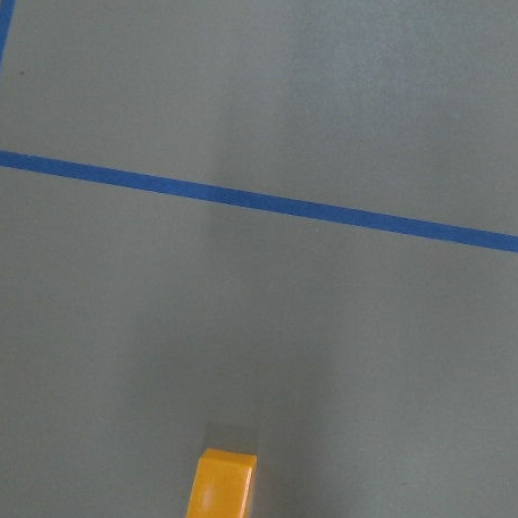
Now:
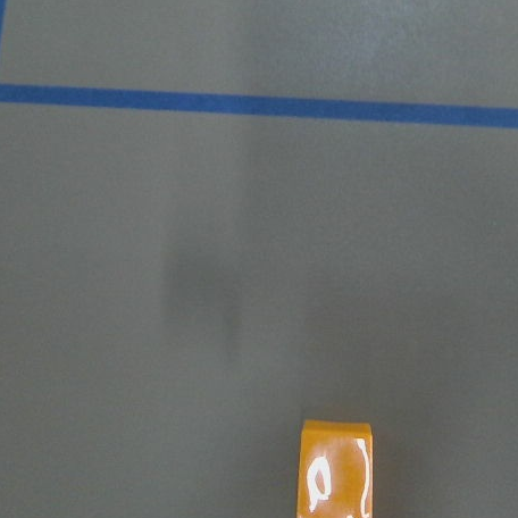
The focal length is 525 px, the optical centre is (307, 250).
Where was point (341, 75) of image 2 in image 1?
[266, 173]
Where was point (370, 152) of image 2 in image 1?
[283, 239]
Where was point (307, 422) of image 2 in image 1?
[207, 450]
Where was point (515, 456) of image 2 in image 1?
[368, 491]
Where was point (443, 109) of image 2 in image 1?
[344, 210]
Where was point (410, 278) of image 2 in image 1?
[303, 344]
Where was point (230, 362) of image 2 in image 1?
[153, 396]
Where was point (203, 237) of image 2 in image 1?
[142, 294]
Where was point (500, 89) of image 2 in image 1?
[390, 199]
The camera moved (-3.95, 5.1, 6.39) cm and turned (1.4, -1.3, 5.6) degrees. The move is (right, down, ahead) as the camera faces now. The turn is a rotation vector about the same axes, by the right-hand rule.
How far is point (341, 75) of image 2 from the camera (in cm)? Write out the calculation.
In image 1: (266, 173)
Lens distortion: small
Corrected for the turn = (266, 173) rotated by (-1.4, 1.3, -5.6) degrees = (271, 190)
Shift in y = 190 − 75 = 115 px
Pixels from centre = 190 − 250 = -60 px
Depth = (focal length × move down − pixels from centre × move ahead) ÷ shift = (525 × 5.1 − (-60) × 6.39) ÷ 115 = (2677.5 − (-383.4)) ÷ 115 = 3060.9 ÷ 115 = 26.6 cm
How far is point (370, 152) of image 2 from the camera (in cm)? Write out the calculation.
In image 1: (283, 239)
Lens distortion: small
Corrected for the turn = (283, 239) rotated by (-1.4, 1.3, -5.6) degrees = (295, 254)
Shift in y = 254 − 152 = 102 px
Pixels from centre = 254 − 250 = 4 px
Depth = (focal length × move down − pixels from centre × move ahead) ÷ shift = (525 × 5.1 − 4 × 6.39) ÷ 102 = (2677.5 − 25.56) ÷ 102 = 2651.94 ÷ 102 = 26.0 cm
